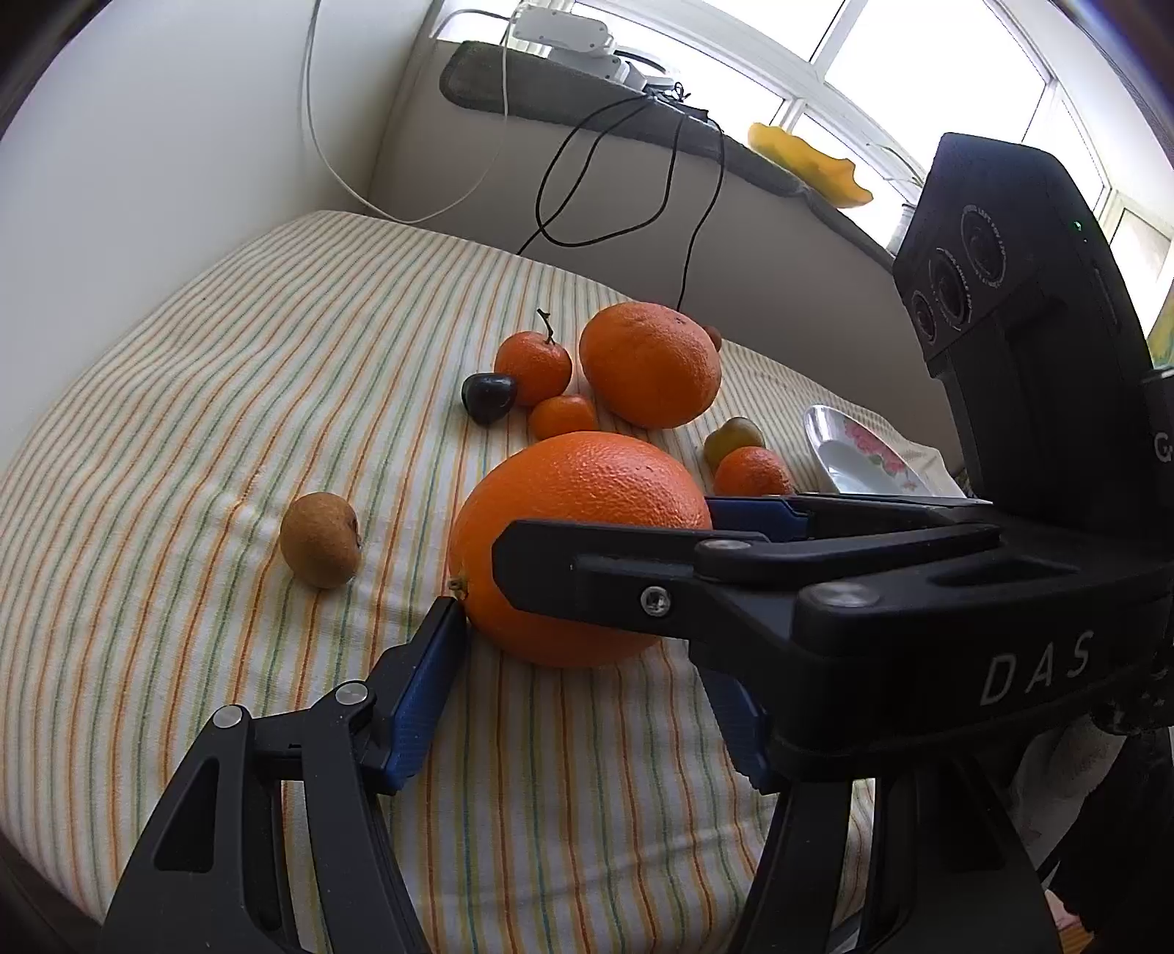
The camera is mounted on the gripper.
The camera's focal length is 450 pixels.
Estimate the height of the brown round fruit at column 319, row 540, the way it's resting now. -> 0.8 inches
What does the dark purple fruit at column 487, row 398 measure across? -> 0.9 inches
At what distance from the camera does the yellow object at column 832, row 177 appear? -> 15.0 inches
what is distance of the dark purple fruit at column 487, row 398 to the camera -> 7.1 inches
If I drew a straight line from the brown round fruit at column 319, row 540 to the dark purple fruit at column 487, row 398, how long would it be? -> 3.8 inches
